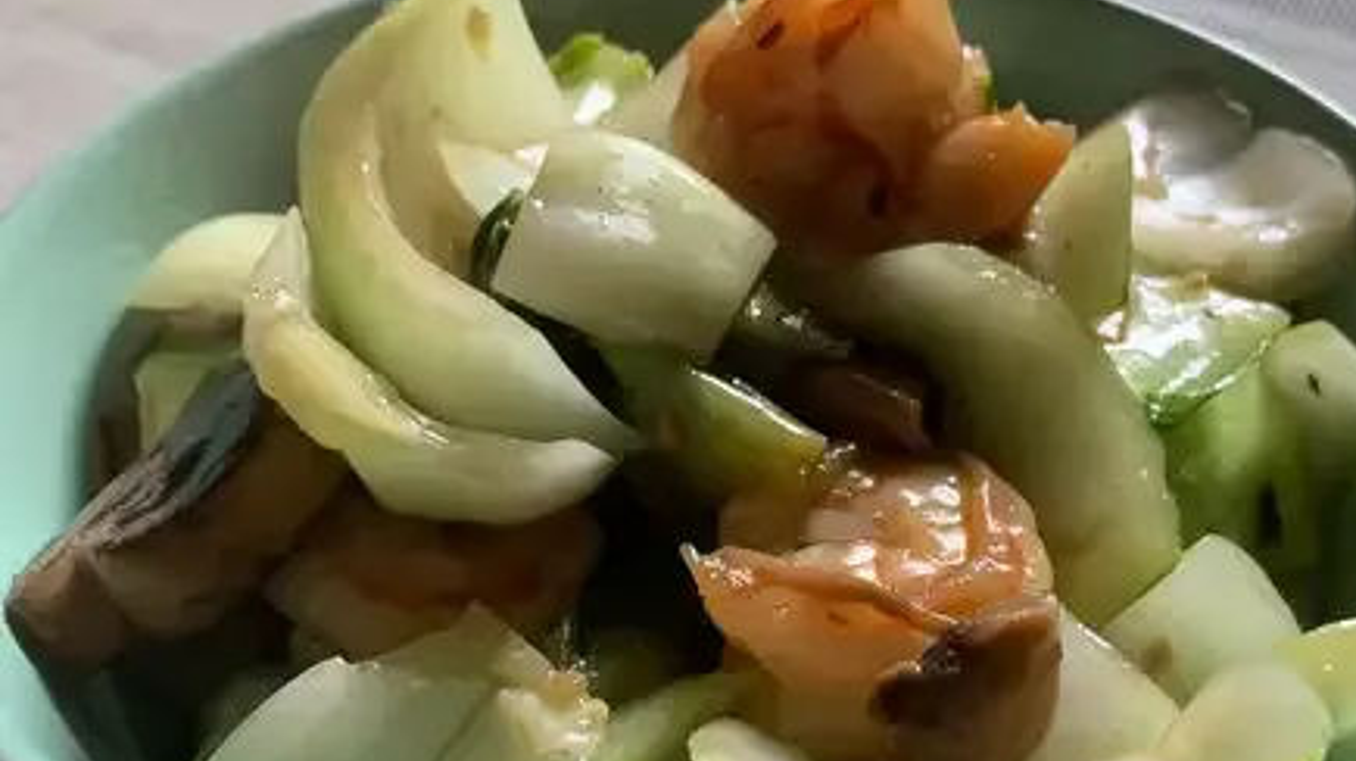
What's the length of the vector from the cooked shrimp @ <858, 110> to the sliced mushroom @ <176, 531> in millimetres?
81mm
Estimate depth: the spot at pixel <341, 625>. (Unit: millimetres)
Roughly 325mm from the viewpoint.
Tell me how far into the scene the sliced mushroom @ <176, 531> sits, measured from the camera. (Unit: millimetres)
It's 324mm away.
Based on this photo, what's the distance between the spot at pixel <341, 625> and the spot at pixel <1101, 697> in millimetres?
Best guess: 74mm.
From where this photo was taken, how far away is the bok choy leaf @ <1027, 407> in millimetres?
It's roughly 337mm from the lens.
What is the distance between the camera and the cooked shrimp @ <858, 110> in millimetres?
Depth: 343mm.
i need the depth for the spot at pixel <1101, 697>
(Unit: millimetres)
Looks like 314mm.
